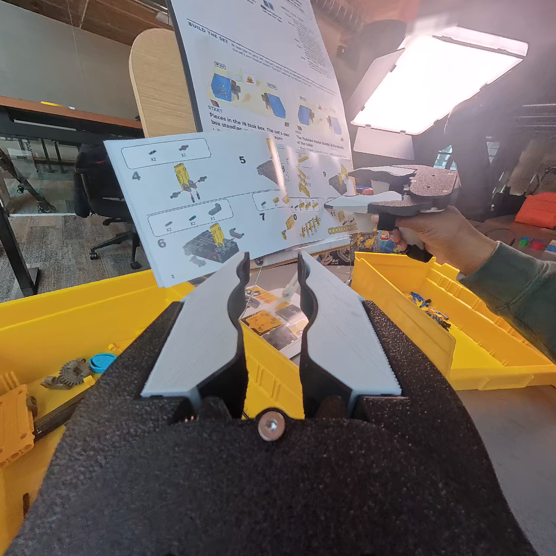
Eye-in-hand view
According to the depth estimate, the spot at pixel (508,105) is 358 centimeters from the camera.
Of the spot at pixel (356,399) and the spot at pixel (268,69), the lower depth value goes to the spot at pixel (356,399).
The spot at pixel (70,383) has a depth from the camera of 26 centimeters.
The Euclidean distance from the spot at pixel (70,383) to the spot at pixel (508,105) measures 574 centimeters.
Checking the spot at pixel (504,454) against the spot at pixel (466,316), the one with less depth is the spot at pixel (504,454).
